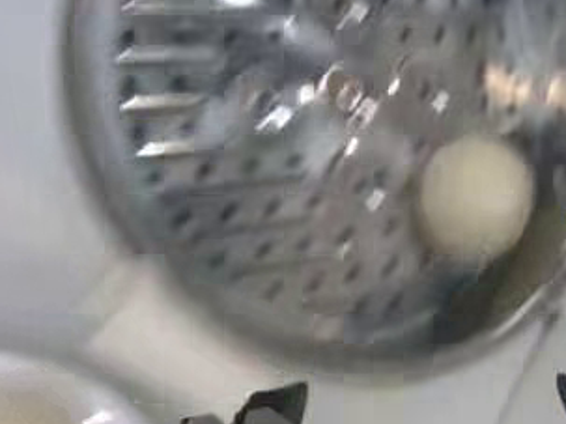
Q: Which is at a greater distance from the camera, the point at (387, 98) or the point at (49, 4)?
A: It would be the point at (49, 4).
Q: How far from the camera would you say the point at (212, 73) is in cm?
A: The point at (212, 73) sits about 33.9cm away.
Q: From where this photo was taken, how far away is the point at (183, 163) in cm?
A: Looks like 33.5cm.
Q: Need depth of the point at (318, 195) from the camera. (Unit: cm)
A: About 35.7cm from the camera.
Q: Is the point at (113, 279) or is the point at (316, 81) the farther one from the camera?
A: The point at (113, 279) is deeper.
Q: Find the real distance, not the image one, between the point at (316, 81) and the point at (113, 279). (Unit: cm)
A: They're about 21.5cm apart.
